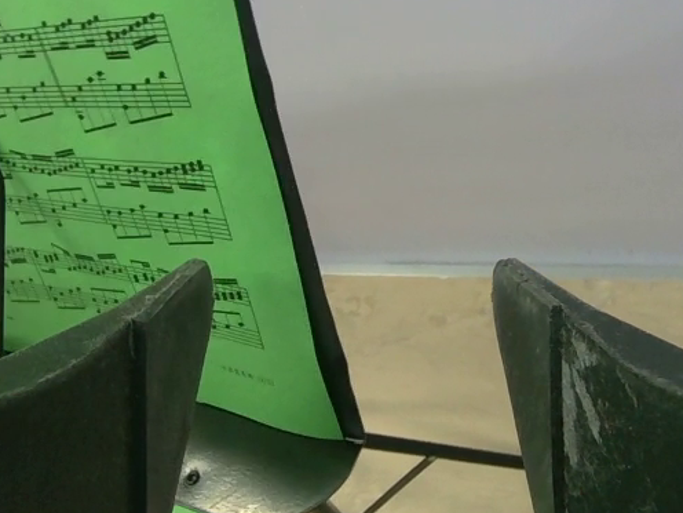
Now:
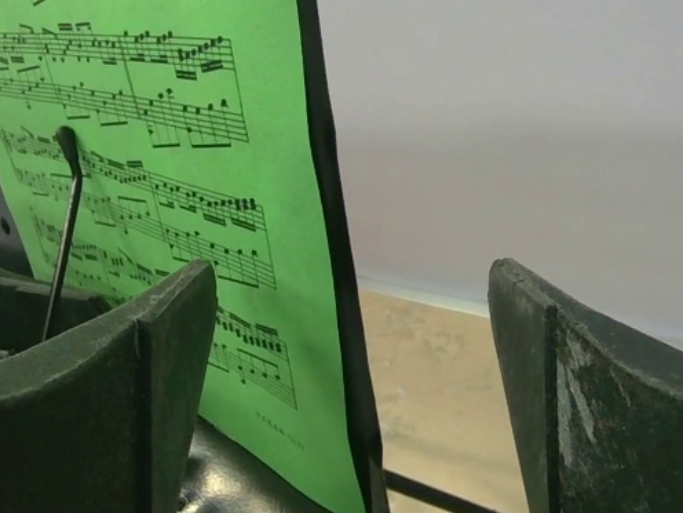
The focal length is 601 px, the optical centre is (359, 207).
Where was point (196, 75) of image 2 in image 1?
[129, 53]
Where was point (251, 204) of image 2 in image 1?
[198, 166]
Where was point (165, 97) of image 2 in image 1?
[96, 80]
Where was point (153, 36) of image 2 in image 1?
[76, 23]
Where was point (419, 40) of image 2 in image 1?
[287, 19]
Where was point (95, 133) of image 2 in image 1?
[14, 130]
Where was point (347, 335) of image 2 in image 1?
[306, 266]
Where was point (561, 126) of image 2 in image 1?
[432, 84]
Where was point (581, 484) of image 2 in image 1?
on the gripper
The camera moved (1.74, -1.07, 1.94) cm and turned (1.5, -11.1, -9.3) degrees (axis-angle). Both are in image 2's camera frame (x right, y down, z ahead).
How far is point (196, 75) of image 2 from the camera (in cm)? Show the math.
Match in image 1: (129, 53)
Lens distortion: small
Corrected for the turn = (129, 53) rotated by (-1.5, 11.1, 9.3) degrees = (280, 53)
Parallax in x = 280 - 196 = 84 px
Pixels from centre = 280 - 359 = -79 px
Depth = (focal length * move right - pixels from centre * move ahead) / parallax = (601 * 1.74 - (-79) * 1.94) / 84 = (1045.74 - (-153.26)) / 84 = 1199 / 84 = 14.3 cm
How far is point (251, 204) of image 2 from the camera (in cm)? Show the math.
Match in image 1: (198, 166)
Lens distortion: small
Corrected for the turn = (198, 166) rotated by (-1.5, 11.1, 9.3) degrees = (325, 167)
Parallax in x = 325 - 251 = 74 px
Pixels from centre = 325 - 359 = -34 px
Depth = (focal length * move right - pixels from centre * move ahead) / parallax = (601 * 1.74 - (-34) * 1.94) / 74 = (1045.74 - (-65.96)) / 74 = 1111.7 / 74 = 15.0 cm
